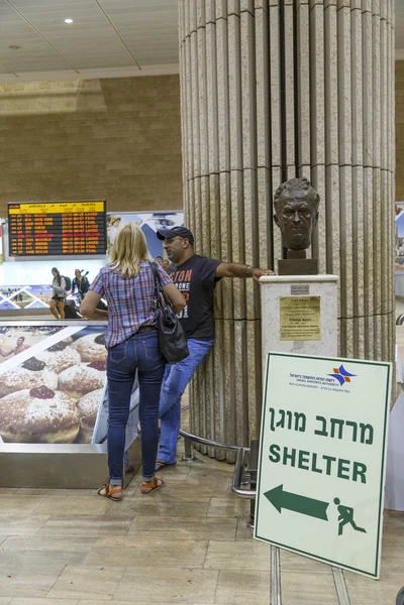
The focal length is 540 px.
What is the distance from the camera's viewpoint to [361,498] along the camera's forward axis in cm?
187

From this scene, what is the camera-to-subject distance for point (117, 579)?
2432mm

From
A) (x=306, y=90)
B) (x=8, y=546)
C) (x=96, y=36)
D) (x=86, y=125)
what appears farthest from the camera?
(x=86, y=125)

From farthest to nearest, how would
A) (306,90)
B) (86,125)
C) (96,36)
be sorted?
1. (86,125)
2. (96,36)
3. (306,90)

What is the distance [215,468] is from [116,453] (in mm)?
870

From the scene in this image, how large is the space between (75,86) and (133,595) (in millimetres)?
11353

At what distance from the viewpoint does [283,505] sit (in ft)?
6.66

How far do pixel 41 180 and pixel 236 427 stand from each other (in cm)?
959

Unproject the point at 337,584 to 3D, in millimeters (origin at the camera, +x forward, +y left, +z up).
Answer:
(2232, -560, -1164)

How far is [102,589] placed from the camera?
92.6 inches

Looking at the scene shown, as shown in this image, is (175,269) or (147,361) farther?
(175,269)

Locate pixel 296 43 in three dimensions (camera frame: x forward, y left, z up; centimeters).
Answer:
(371, -65, 177)

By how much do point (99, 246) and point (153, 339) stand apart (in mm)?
6761

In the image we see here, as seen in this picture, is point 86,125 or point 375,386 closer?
point 375,386

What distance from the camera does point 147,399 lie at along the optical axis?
10.9ft

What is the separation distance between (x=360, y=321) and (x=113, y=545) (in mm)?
2163

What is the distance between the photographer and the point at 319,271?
3.73 m

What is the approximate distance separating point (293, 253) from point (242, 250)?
82 centimetres

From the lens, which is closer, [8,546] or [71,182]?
[8,546]

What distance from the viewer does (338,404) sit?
1.94 meters

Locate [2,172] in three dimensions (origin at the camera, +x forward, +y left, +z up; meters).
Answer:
(12.02, 4.43, 2.88)

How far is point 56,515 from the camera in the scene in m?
3.08

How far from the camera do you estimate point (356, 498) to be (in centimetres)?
188
